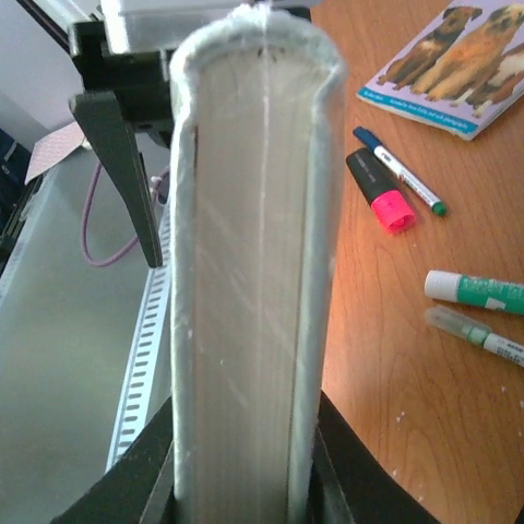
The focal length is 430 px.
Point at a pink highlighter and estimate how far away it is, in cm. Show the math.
Location: (379, 198)
Edge pixels: (366, 199), (393, 182)
Size in pixels = sqrt((393 - 366)**2 + (199 - 182)**2) = 32 px
Actual size ~ 2.6 cm
Depth = focal length * actual size / size in pixels = 430 * 2.6 / 32 = 34.9 cm
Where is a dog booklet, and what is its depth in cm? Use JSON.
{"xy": [469, 61], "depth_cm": 39.6}
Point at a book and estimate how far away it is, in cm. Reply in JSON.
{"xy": [257, 273], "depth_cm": 5.3}
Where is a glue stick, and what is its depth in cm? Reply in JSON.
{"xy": [497, 294], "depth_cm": 27.1}
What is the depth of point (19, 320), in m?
0.622
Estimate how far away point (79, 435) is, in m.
0.434
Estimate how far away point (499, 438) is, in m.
0.247
